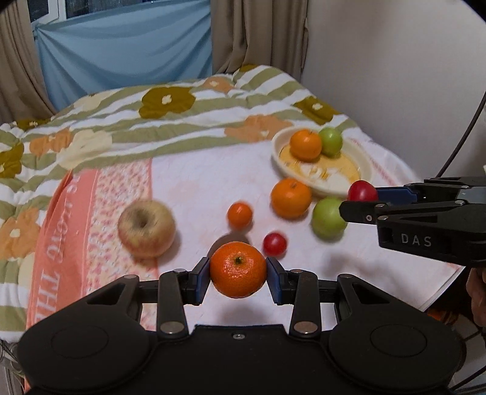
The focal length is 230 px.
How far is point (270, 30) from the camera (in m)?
1.036
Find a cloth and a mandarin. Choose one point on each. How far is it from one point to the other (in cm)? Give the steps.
Cloth: pixel (213, 182), depth ≈ 36.7 cm
Mandarin: pixel (237, 269), depth ≈ 13.1 cm
Offset in the image plane ≈ 9.1 cm
Depth offset = 36.7 − 13.1 = 23.6 cm
Total distance = √(offset in the image plane² + depth offset²) = √(9.1² + 23.6²) = 25.3 cm
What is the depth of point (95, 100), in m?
0.928
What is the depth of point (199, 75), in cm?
135.2
